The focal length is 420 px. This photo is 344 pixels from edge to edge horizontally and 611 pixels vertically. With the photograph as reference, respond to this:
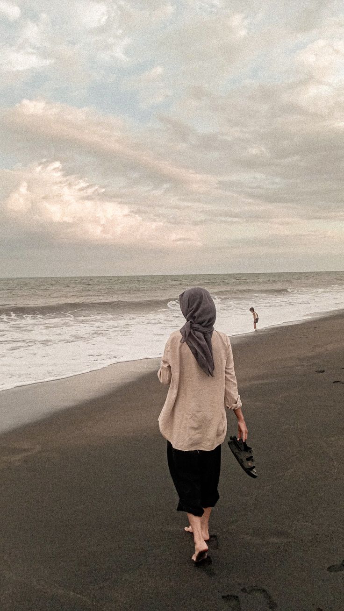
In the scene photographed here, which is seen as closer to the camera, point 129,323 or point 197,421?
point 197,421

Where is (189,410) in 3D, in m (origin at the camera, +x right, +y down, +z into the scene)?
(0.11, 0.69, 2.76)

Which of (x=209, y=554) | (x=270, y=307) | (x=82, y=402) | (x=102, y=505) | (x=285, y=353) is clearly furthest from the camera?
(x=270, y=307)

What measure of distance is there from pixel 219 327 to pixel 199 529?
13.6 m

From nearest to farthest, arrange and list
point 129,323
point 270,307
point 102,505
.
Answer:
1. point 102,505
2. point 129,323
3. point 270,307

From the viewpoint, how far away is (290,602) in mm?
2354

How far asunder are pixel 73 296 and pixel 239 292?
56.5ft

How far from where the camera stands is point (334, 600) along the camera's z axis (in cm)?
236

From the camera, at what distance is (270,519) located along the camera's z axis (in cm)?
313

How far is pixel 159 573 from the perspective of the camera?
2.63 metres

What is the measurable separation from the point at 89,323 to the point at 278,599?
16356 millimetres

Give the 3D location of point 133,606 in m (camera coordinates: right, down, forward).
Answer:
(-0.22, 1.72, 2.39)

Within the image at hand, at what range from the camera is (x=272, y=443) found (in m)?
4.45

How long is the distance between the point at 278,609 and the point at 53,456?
2.84 m

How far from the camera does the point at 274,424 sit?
4980mm

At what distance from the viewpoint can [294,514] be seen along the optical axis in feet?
10.4

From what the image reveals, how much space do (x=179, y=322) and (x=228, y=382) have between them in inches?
612

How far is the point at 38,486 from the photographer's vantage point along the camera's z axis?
3777 millimetres

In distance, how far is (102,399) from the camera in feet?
21.9

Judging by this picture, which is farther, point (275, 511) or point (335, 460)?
point (335, 460)

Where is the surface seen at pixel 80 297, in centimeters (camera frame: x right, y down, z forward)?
(-813, -69, 3722)

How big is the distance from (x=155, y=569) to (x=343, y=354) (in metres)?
7.12

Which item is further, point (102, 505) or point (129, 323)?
point (129, 323)
